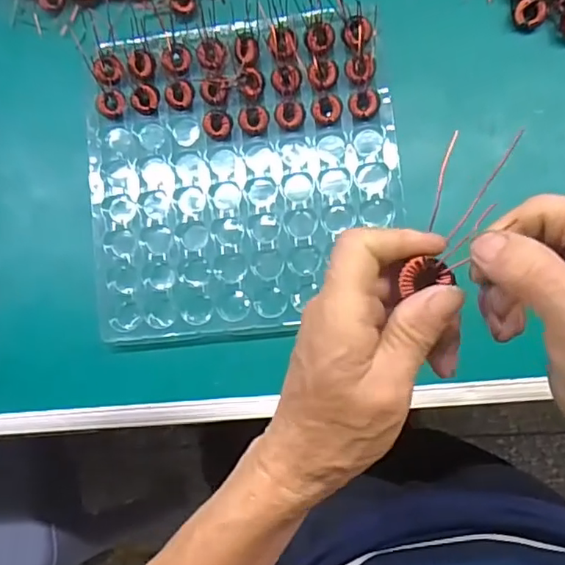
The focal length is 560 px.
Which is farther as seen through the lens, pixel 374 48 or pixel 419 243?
pixel 374 48

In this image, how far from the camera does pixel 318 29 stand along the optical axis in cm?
51.1

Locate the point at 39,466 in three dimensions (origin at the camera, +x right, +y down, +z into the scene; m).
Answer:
(-0.372, 0.282, 0.851)

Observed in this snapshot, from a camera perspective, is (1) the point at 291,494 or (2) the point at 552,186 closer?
(1) the point at 291,494

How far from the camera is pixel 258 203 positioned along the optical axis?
52.1 cm

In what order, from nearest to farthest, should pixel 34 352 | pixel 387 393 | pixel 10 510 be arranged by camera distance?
pixel 387 393
pixel 34 352
pixel 10 510

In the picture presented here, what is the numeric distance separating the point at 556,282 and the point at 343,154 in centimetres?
31.9

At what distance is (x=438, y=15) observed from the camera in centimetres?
52.0

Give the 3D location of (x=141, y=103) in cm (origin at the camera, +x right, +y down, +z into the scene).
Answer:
(-13.6, -17.2, 53.7)

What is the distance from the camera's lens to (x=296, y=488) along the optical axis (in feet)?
0.846

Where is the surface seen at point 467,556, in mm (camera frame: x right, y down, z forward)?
(123, 182, 372)

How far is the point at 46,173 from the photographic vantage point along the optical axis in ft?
1.881

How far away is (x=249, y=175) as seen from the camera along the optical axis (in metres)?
0.522

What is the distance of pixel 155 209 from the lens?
535 mm

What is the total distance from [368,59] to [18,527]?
2.548ft

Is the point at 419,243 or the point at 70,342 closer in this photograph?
the point at 419,243

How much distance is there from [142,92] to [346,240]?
370 mm

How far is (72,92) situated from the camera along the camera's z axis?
0.571 meters

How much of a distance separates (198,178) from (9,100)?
8.73 inches

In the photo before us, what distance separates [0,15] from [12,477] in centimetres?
64.4

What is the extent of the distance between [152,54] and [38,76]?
134 millimetres

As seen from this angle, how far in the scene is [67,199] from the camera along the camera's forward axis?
579 mm

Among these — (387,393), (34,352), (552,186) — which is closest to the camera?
(387,393)
